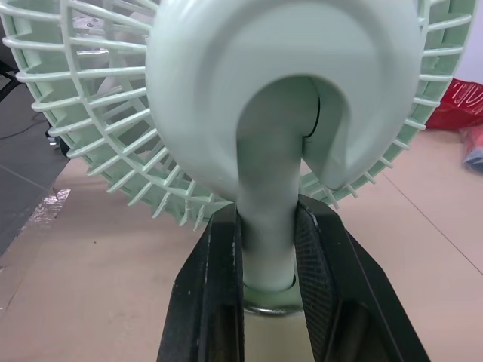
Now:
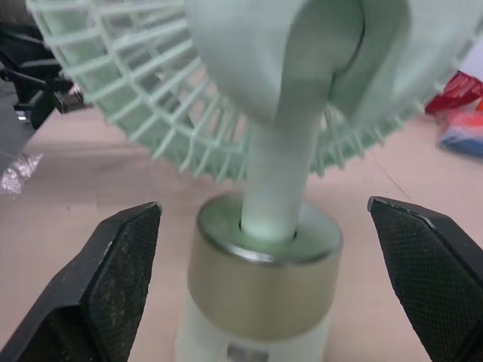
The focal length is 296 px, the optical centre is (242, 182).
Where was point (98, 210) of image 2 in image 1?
[122, 244]
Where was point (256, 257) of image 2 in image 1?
moved
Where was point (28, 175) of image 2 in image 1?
[57, 209]
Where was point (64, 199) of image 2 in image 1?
[90, 233]
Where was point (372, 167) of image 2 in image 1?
[393, 192]
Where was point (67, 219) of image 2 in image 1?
[93, 254]
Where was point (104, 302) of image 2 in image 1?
on the gripper
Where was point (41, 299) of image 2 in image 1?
on the gripper
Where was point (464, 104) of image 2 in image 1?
out of view
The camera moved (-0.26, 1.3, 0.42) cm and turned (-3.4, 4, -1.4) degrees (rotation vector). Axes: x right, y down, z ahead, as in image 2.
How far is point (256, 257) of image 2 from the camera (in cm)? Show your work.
In image 1: it moved, so can't triangulate
Estimated depth ≈ 9.2 cm
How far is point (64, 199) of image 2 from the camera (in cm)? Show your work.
In image 1: (90, 233)
Lens distortion: small
With the camera's turn undone = (90, 233) rotated by (3.4, -4, 1.4) degrees = (63, 213)
Parallax in y = 213 - 199 = 14 px
Pixels from centre = 213 - 182 = 31 px
Depth = (focal length × move down - pixels from centre × move ahead) / parallax = (296 × 1.3 - 31 × 0.42) / 14 = (384.8 - 13.02) / 14 = 371.78 / 14 = 26.6 cm
